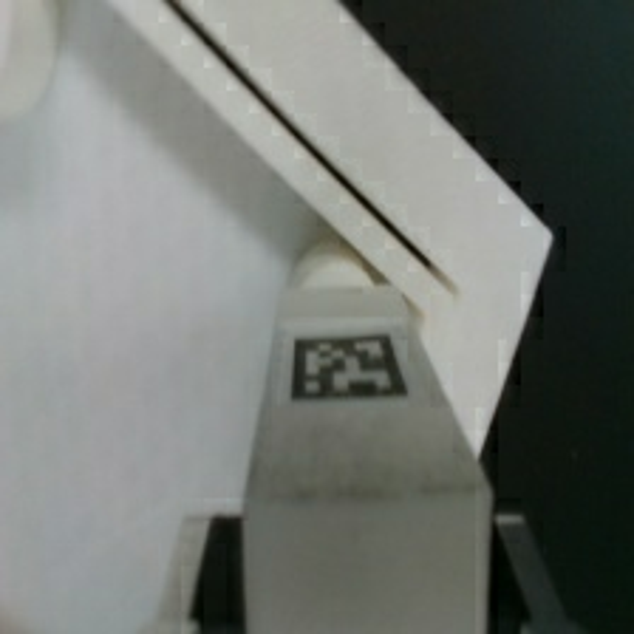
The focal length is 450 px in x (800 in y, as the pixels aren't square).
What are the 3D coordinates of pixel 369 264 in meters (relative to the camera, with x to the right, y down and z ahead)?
(0.014, -0.008, 0.132)

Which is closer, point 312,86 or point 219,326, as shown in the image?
point 312,86

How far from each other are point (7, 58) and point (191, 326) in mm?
65

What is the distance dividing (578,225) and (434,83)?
0.192 feet

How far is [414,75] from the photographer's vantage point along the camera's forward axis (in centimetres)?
14.7

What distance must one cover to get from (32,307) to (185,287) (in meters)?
0.049

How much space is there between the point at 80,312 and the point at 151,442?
0.109 ft

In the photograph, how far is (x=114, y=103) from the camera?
0.140 m

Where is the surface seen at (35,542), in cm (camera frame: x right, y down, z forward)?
(-9.9, 4.5, 15.6)

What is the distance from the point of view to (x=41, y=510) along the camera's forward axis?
154mm

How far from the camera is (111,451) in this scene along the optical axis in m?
0.153

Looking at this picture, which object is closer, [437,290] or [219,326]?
[437,290]

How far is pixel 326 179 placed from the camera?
4.80 inches

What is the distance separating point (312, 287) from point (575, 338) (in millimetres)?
100

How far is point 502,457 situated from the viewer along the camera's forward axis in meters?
0.164

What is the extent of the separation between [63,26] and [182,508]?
95mm

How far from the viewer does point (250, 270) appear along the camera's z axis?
0.487 ft

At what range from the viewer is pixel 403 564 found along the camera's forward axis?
64 millimetres

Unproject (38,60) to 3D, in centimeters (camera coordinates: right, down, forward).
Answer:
(-8.3, -4.1, 13.0)

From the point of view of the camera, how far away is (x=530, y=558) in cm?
7.8

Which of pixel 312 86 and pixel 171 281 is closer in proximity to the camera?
pixel 312 86
